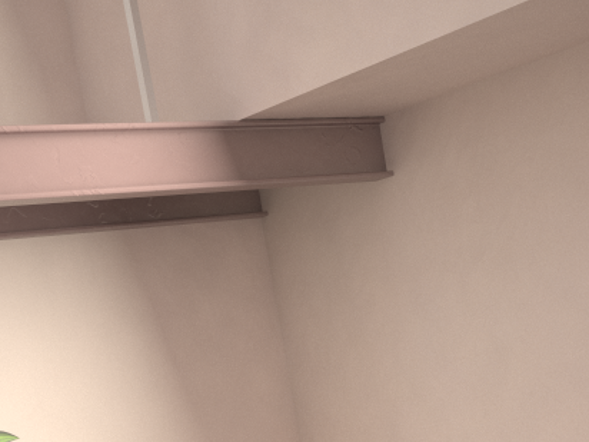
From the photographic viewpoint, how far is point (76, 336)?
4.68 metres

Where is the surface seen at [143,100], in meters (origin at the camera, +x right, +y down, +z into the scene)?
(-0.47, -0.35, 4.21)

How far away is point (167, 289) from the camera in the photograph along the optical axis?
499 centimetres

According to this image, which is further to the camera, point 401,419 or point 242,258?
point 242,258

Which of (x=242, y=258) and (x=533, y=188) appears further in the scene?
(x=242, y=258)

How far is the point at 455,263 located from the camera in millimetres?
4655

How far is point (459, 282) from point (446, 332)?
7.4 inches

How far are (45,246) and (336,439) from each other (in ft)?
4.52

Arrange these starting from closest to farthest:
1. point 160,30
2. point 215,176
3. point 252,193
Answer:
point 215,176
point 160,30
point 252,193

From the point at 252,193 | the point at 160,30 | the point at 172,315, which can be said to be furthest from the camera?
the point at 252,193

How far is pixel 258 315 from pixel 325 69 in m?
1.43

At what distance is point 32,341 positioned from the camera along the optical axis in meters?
4.55

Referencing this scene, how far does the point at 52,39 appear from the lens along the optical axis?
5.00 metres

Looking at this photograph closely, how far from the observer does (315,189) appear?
16.9 ft

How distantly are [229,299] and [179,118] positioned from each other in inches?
33.8

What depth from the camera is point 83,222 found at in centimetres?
478

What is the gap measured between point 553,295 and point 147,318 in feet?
4.94

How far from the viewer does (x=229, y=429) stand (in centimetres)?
505

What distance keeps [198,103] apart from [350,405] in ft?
4.31

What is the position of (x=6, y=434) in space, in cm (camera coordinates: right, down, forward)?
(-80, 58, 355)

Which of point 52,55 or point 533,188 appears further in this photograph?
point 52,55

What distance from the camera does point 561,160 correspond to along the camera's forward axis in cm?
432

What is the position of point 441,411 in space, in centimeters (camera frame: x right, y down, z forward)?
(54, 68, 473)
